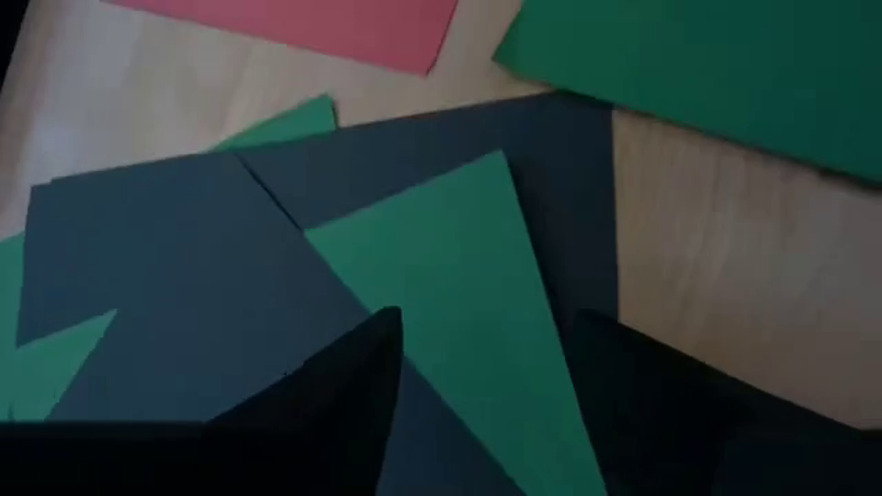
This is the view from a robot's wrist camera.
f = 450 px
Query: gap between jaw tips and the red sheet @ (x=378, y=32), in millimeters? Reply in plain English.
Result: Right now, the red sheet @ (x=378, y=32) is 131 mm from the gripper tips.
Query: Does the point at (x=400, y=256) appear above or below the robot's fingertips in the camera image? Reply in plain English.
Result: The point at (x=400, y=256) appears above the robot's fingertips in the camera image.
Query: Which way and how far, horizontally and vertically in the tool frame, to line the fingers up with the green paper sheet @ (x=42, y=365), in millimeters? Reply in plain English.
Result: The alignment correction needed for the green paper sheet @ (x=42, y=365) in the end effector's frame is 230 mm to the left and 85 mm down.
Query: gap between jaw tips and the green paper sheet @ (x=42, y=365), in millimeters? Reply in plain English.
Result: Right now, the green paper sheet @ (x=42, y=365) is 268 mm from the gripper tips.
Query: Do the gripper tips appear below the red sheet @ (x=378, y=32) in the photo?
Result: Yes.
